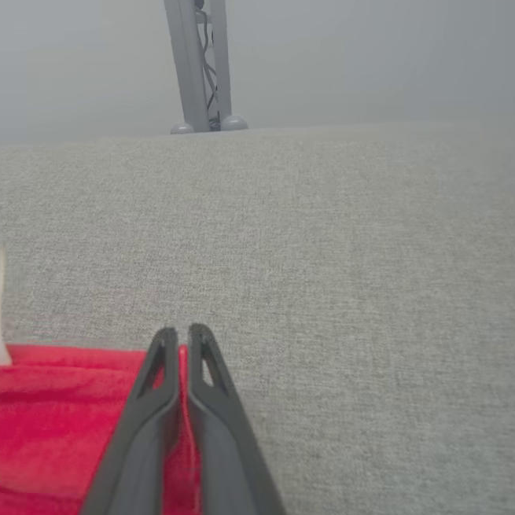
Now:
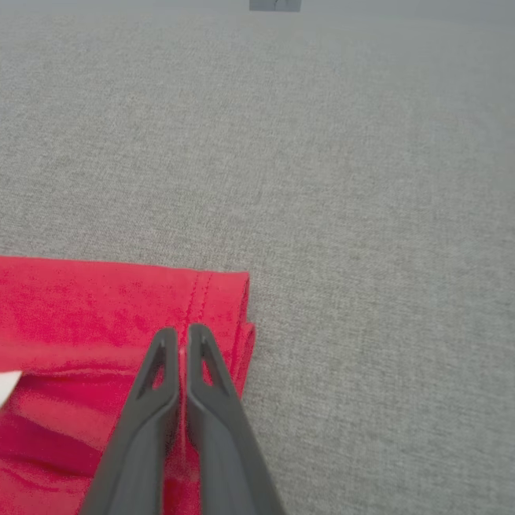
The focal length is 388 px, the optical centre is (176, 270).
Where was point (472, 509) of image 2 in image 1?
out of view
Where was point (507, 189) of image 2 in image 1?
[474, 332]
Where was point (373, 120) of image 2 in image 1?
[313, 257]
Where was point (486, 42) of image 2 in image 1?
[416, 145]
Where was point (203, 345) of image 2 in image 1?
on the gripper
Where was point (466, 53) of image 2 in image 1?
[398, 161]
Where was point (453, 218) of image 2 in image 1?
[421, 382]
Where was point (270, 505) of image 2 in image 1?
on the gripper
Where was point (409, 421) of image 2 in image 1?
out of view
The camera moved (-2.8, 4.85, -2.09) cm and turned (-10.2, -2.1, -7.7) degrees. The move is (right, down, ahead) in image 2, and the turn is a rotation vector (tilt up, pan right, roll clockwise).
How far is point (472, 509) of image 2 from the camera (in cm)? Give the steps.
In image 1: out of view, so can't triangulate
Estimated depth: about 10.6 cm
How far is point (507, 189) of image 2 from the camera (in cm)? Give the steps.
In image 1: (474, 332)
Lens distortion: too large to triangulate
Estimated depth: about 16.5 cm
